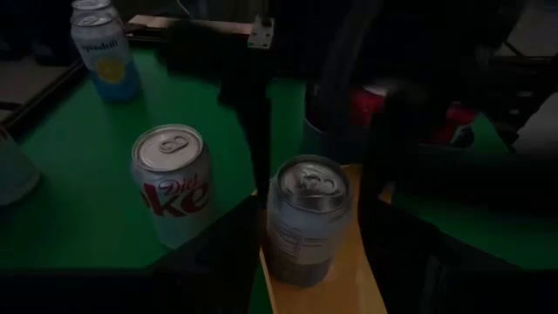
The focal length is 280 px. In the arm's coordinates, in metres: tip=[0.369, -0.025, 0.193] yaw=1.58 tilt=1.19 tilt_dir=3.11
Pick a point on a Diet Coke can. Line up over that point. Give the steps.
Diet Coke can: at (170, 187)
Going straight down, the gripper lands: below the image
Error right in the image: about -0.088 m
Error up in the image: about 0.076 m
Image right, in the arm's axes = (cos(yaw), sin(yaw)) = (cos(1.58), sin(1.58)) = (-0.009, 1.000)
Image up, in the arm's axes = (-sin(yaw), cos(yaw)) = (-1.000, -0.009)
Move = error right * image right + error up * image up = -0.088 * (-0.009, 1.000) + 0.076 * (-1.000, -0.009) = (-0.075, -0.089) m
Target = tip + move = (0.369, -0.025) + (-0.075, -0.089) = (0.294, -0.114) m
Distance to move = sqrt((-0.075)^2 + (-0.089)^2) = 0.116 m
Already lined up (within 0.02 m)? 0.116 >= 0.02, so no
